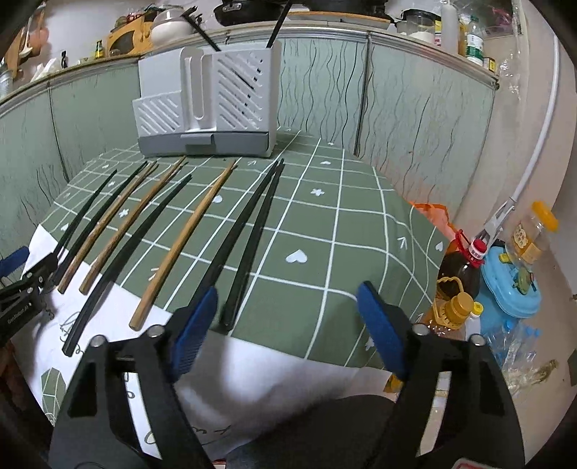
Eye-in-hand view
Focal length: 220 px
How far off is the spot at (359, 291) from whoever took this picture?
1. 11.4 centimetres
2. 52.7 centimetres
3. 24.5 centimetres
1
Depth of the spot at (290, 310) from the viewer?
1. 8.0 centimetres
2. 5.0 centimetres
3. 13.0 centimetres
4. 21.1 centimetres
3
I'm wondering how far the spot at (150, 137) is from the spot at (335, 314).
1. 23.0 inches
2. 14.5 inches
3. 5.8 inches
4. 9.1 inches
2
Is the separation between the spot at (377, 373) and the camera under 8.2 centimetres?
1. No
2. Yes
1
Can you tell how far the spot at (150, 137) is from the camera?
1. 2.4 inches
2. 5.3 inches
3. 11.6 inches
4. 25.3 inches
3
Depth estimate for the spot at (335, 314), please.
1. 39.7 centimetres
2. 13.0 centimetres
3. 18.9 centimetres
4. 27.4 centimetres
2
